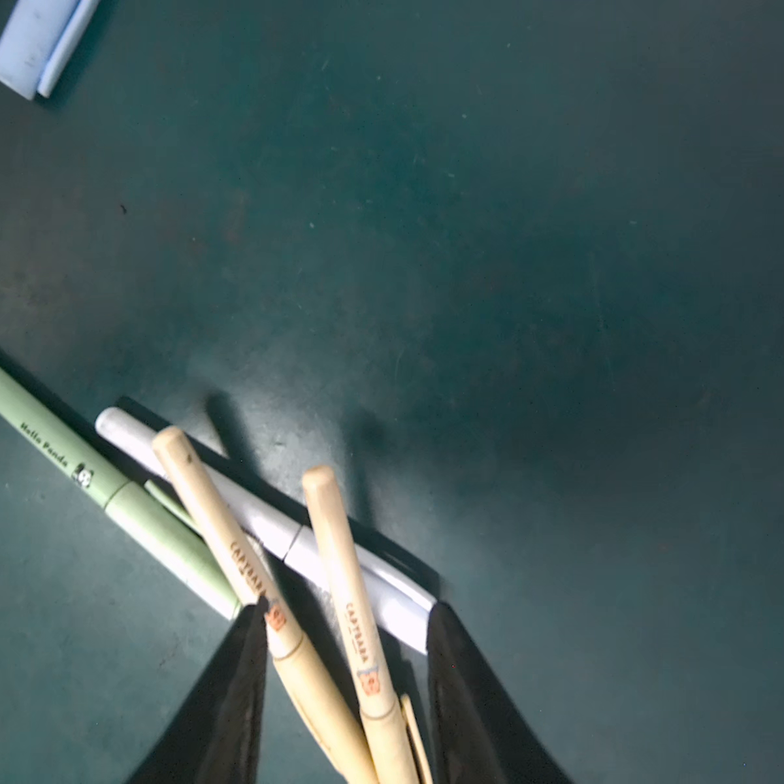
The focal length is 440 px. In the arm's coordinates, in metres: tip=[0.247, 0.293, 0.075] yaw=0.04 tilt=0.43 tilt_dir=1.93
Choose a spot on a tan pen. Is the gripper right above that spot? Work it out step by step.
Tan pen: at (317, 698)
Spot straight below the gripper: (360, 547)
Gap right in the picture ~ -0.016 m
Gap up in the picture ~ -0.053 m
Picture right, in the arm's axes = (cos(yaw), sin(yaw)) = (cos(0.04), sin(0.04)) = (0.999, 0.040)
Picture up, in the arm's axes = (-sin(yaw), cos(yaw)) = (-0.040, 0.999)
Move = gap right * picture right + gap up * picture up = -0.016 * (0.999, 0.040) + (-0.053) * (-0.040, 0.999) = (-0.014, -0.054) m
Goal = tip + move = (0.247, 0.293) + (-0.014, -0.054) = (0.233, 0.239) m
Length of the move = sqrt((-0.014)**2 + (-0.054)**2) = 0.056 m
Lined up (within 0.02 m)? 0.056 >= 0.02, so no
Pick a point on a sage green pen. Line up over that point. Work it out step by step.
Sage green pen: at (121, 496)
Spot straight below the gripper: (360, 547)
Gap right in the picture ~ -0.085 m
Gap up in the picture ~ 0.007 m
Picture right, in the arm's axes = (cos(yaw), sin(yaw)) = (cos(0.04), sin(0.04)) = (0.999, 0.040)
Picture up, in the arm's axes = (-sin(yaw), cos(yaw)) = (-0.040, 0.999)
Move = gap right * picture right + gap up * picture up = -0.085 * (0.999, 0.040) + 0.007 * (-0.040, 0.999) = (-0.085, 0.004) m
Goal = tip + move = (0.247, 0.293) + (-0.085, 0.004) = (0.162, 0.297) m
Length of the move = sqrt((-0.085)**2 + 0.004**2) = 0.085 m
Already lined up (within 0.02 m)? 0.085 >= 0.02, so no
